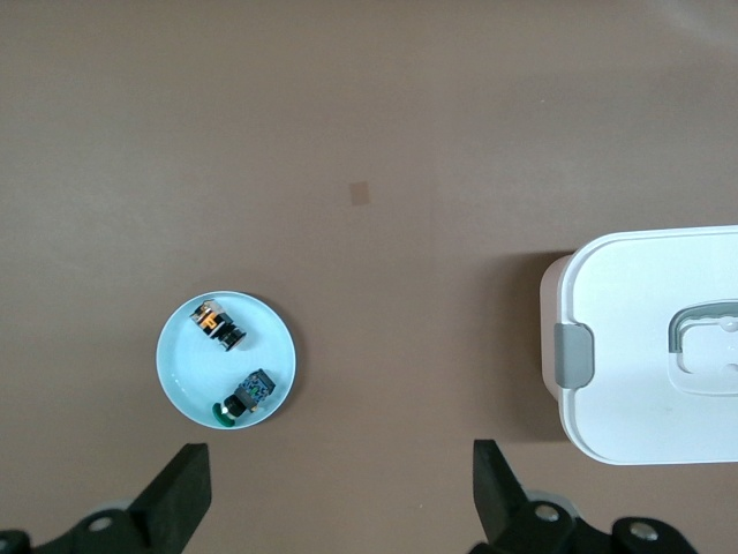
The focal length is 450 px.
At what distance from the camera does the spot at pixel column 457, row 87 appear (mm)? 582
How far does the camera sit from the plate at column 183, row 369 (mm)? 611
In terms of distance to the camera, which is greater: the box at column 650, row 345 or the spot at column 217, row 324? spot at column 217, row 324
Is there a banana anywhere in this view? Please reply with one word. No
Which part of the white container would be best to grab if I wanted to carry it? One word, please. Handle
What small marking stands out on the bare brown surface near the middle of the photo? A small darker brown square
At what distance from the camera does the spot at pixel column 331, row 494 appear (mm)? 618
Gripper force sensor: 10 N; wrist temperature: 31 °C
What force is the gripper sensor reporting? 10 N
